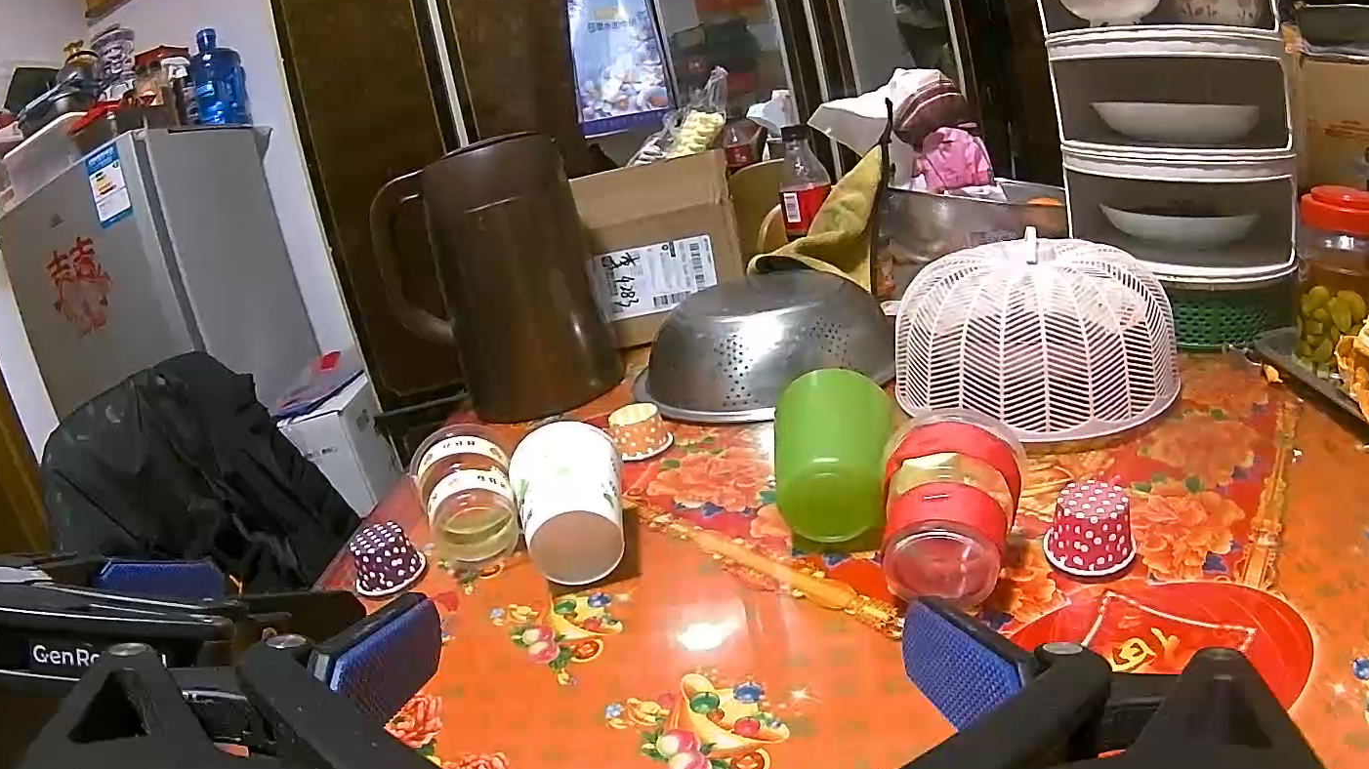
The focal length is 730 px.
1. From the camera's view, which of the two is not the rightmost: the paper cup at column 565, row 465 or the green cup at column 831, row 417?
the paper cup
2. Which way would a fan aimed from the green cup at column 831, row 417 at the jar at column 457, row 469 push the air, left or right as seen by the camera?
left
